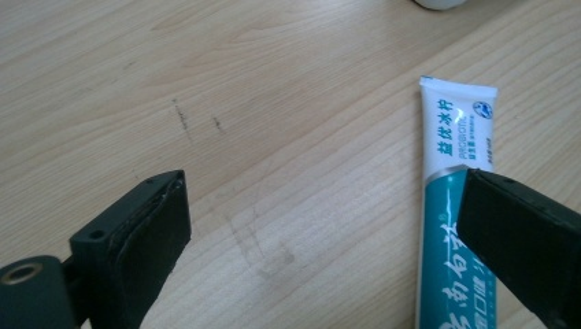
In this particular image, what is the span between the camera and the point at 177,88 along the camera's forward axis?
22.3cm

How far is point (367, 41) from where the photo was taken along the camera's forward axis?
21.9 cm

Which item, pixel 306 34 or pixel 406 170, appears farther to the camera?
pixel 306 34

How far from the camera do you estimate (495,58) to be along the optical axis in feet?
0.659

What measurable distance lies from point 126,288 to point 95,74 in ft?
0.780

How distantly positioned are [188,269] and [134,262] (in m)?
0.113

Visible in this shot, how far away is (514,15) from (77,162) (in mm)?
329

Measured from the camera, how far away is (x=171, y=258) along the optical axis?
0.083m

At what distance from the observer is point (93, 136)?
0.215m

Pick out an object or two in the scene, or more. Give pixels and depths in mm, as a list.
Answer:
- tube [455,178]: 152 mm

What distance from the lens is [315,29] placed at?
0.230m

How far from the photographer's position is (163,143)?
0.205m

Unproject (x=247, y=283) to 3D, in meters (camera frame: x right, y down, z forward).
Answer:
(-0.024, 0.065, 0.163)

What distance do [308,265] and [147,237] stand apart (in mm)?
109

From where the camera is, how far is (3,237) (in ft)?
0.626

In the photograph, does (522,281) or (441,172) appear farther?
(441,172)

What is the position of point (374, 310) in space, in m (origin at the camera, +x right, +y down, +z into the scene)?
(0.043, 0.074, 0.150)

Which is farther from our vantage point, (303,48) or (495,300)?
(303,48)
